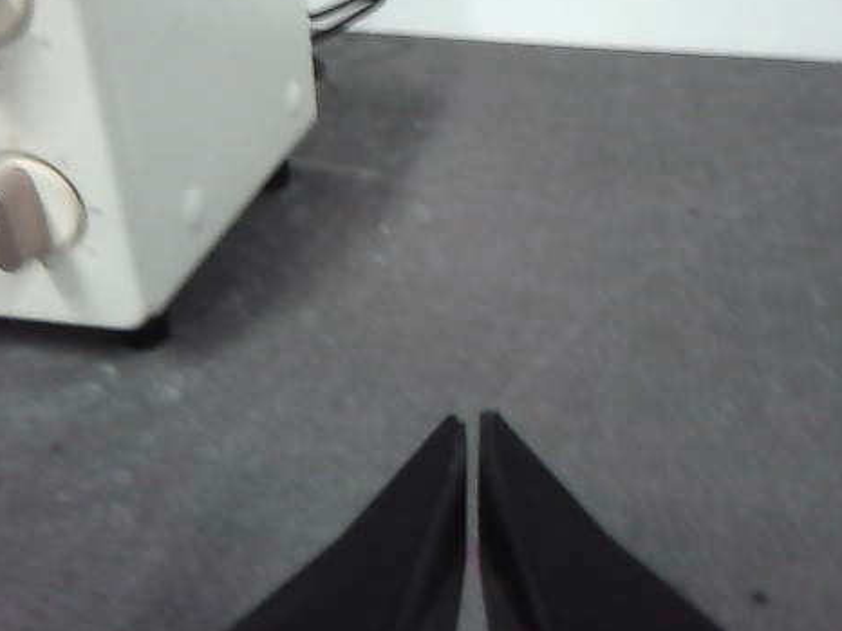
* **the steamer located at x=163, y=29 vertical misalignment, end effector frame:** 37 millimetres up
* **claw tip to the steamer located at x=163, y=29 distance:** 235 millimetres
